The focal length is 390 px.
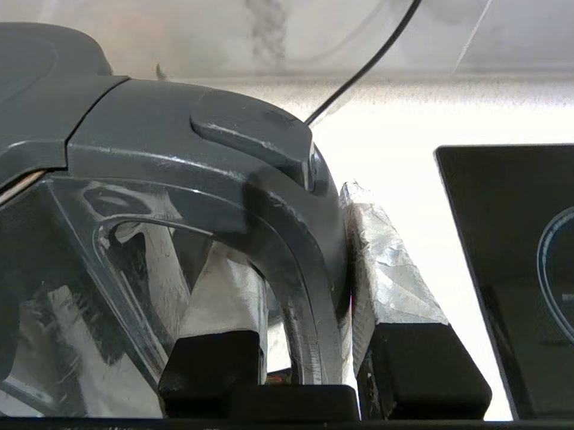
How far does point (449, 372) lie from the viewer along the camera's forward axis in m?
0.067

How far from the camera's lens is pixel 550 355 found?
0.345m

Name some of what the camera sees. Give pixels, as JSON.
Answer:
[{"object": "electric kettle", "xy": [63, 197]}]

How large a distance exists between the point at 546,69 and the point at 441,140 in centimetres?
14.0

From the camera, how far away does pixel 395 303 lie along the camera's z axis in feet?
0.262

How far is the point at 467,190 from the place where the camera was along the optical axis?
42.8 cm

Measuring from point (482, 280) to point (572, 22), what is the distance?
0.915 feet

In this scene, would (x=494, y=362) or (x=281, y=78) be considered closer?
(x=494, y=362)

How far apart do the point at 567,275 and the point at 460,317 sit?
12.0 cm

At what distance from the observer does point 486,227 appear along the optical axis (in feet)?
1.333

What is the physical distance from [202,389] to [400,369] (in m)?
0.034

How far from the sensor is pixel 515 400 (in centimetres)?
32.5

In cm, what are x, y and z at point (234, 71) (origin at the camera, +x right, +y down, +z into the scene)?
(-5.7, -15.5, 42.0)

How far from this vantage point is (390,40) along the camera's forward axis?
1.237 ft

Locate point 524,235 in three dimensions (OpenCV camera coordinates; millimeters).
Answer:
(239, 20, 404)

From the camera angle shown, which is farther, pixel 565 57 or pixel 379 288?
pixel 565 57

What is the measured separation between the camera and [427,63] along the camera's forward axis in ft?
1.427
